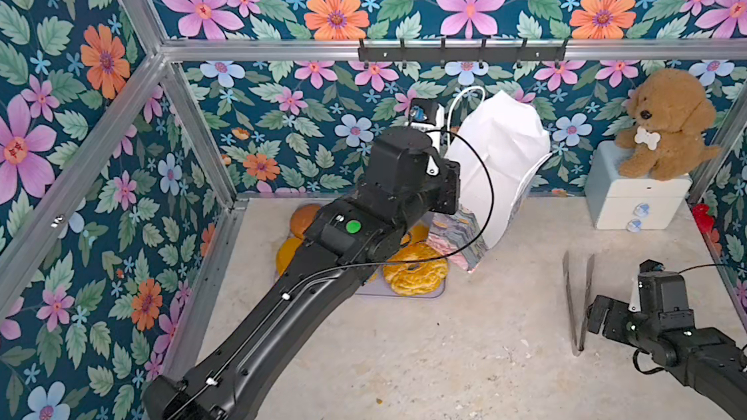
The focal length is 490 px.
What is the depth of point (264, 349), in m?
0.446
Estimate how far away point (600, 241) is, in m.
1.135
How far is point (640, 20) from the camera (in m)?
0.927
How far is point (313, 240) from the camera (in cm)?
49.8
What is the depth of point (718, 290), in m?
1.059
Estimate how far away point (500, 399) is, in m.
0.899
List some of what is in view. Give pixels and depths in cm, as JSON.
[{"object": "red strawberry toy", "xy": [701, 216], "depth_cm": 119.9}, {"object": "brown plush dog", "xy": [672, 126], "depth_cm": 93.1}, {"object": "aluminium frame post", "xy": [738, 147], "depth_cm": 109.2}, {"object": "white drawer cabinet", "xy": [617, 202], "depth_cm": 108.5}]
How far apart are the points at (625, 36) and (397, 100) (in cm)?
47.9
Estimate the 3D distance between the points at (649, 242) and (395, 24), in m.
0.741
